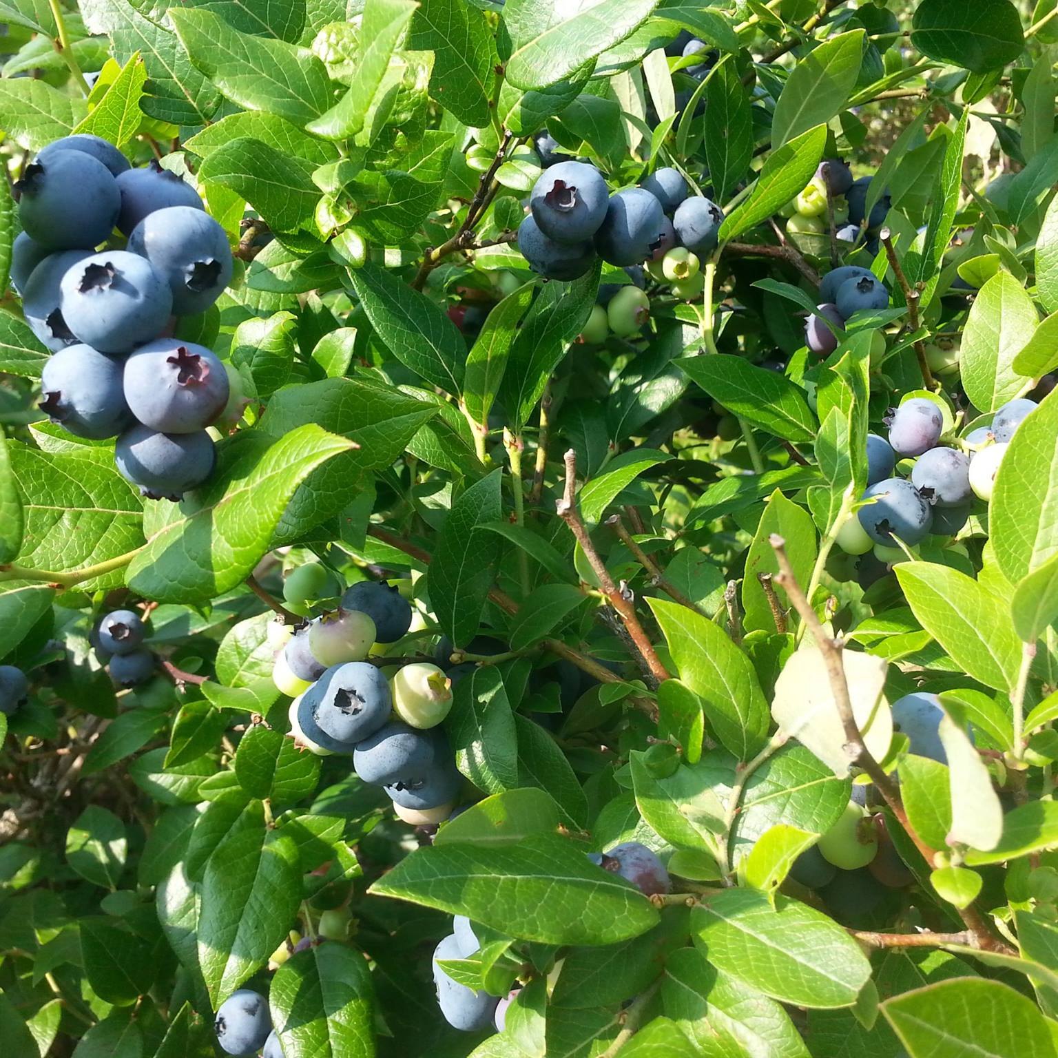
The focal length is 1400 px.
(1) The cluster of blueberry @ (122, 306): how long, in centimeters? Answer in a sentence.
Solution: In the real world, the longest dimension of the cluster of blueberry @ (122, 306) is about 5.6 centimeters.
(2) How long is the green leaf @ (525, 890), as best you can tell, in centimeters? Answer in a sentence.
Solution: From one end to the other, the green leaf @ (525, 890) is roughly 4.1 centimeters.
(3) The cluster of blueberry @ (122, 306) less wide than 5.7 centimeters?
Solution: Yes.
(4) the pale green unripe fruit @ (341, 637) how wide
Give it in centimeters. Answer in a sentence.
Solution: From the image, the width of the pale green unripe fruit @ (341, 637) is estimated at 1.3 centimeters.
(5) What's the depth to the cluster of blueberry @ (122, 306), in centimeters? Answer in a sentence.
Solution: Seen from the camera, the cluster of blueberry @ (122, 306) lies at a depth of 20.4 centimeters.
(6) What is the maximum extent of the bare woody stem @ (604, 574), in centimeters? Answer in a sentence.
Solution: At full length, the bare woody stem @ (604, 574) measures close to 4.2 centimeters.
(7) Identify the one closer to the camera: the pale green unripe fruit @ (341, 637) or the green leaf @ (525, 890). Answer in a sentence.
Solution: In the depth comparison of the pale green unripe fruit @ (341, 637) and the green leaf @ (525, 890), the closer one is the green leaf.
